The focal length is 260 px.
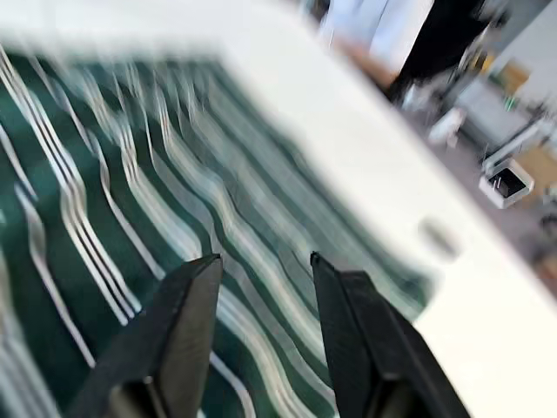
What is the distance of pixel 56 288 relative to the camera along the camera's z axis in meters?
0.13

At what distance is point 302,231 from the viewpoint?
0.788 feet

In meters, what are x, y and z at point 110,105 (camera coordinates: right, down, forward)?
(-0.139, -0.102, 0.222)

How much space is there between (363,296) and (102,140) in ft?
0.71

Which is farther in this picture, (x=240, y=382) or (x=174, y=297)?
(x=240, y=382)

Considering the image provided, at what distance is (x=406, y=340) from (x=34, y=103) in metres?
0.27

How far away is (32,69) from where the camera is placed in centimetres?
20.8

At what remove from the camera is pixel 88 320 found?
13.1 centimetres

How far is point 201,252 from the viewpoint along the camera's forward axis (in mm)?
179

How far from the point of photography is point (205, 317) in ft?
0.27

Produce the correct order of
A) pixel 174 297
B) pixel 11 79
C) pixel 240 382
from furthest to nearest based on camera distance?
pixel 11 79
pixel 240 382
pixel 174 297

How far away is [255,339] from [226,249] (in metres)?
0.06

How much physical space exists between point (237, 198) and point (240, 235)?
0.127 ft

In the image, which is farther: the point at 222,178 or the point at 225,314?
the point at 222,178

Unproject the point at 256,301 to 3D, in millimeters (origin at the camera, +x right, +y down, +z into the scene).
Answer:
(-14, 50, 177)

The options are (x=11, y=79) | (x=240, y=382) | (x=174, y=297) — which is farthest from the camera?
(x=11, y=79)

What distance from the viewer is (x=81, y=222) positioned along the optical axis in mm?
156

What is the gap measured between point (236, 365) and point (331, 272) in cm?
10.0

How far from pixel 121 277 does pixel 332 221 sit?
0.19 meters

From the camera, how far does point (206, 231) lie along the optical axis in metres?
0.19

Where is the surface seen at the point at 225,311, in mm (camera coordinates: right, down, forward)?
(-31, 52, 164)

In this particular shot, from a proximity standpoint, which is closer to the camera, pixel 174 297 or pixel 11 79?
pixel 174 297

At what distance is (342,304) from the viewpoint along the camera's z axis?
0.07 meters
